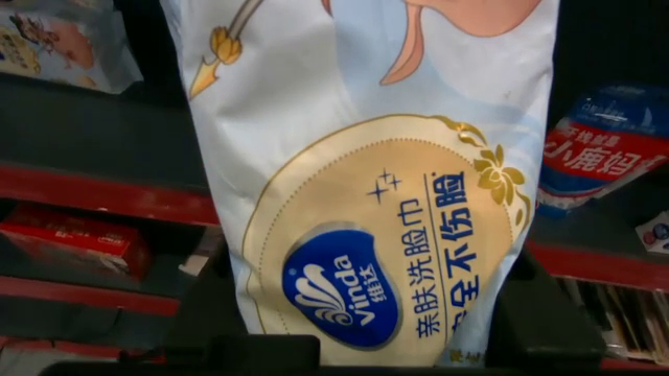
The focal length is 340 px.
viewer distance to point (561,239):
42.4 centimetres
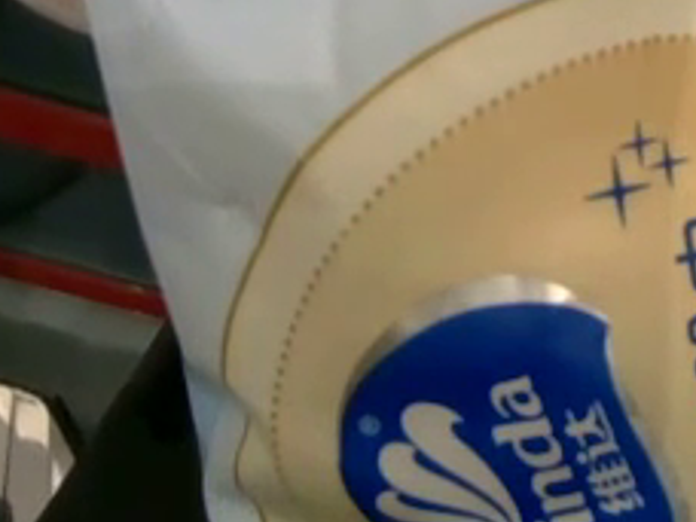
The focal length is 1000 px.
viewer distance to point (38,126):
72.9 centimetres
